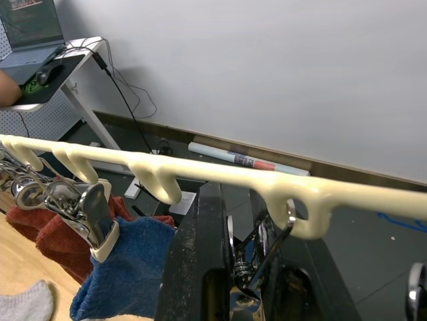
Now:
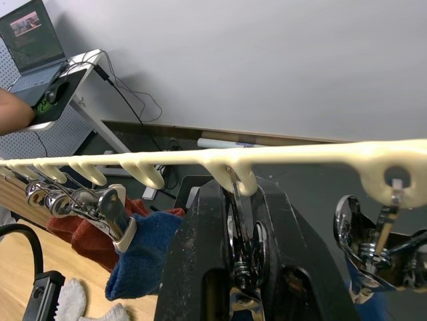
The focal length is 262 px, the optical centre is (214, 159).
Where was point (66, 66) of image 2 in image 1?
[63, 49]
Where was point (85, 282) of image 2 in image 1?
[55, 286]
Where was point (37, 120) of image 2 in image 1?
[23, 101]
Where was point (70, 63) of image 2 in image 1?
[67, 47]
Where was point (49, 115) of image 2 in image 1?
[37, 97]
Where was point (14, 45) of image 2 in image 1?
[9, 19]
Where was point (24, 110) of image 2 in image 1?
[11, 87]
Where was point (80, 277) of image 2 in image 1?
[49, 280]
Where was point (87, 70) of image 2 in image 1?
[84, 56]
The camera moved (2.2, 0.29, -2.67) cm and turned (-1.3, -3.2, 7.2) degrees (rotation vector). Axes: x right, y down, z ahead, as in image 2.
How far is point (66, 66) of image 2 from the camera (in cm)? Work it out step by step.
In image 1: (63, 49)
Lens distortion: small
With the camera's turn undone = (63, 49) rotated by (1.3, 3.2, -7.2) degrees = (68, 64)
Parallax in x = 68 - 66 = 2 px, too small to triangulate
Depth by eye ~ 106.8 cm
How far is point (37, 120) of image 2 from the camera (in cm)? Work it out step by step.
In image 1: (23, 101)
Lens distortion: small
With the camera's turn undone = (23, 101) rotated by (1.3, 3.2, -7.2) degrees = (38, 120)
Parallax in x = 38 - 37 = 1 px, too small to triangulate
Depth by eye ~ 90.1 cm
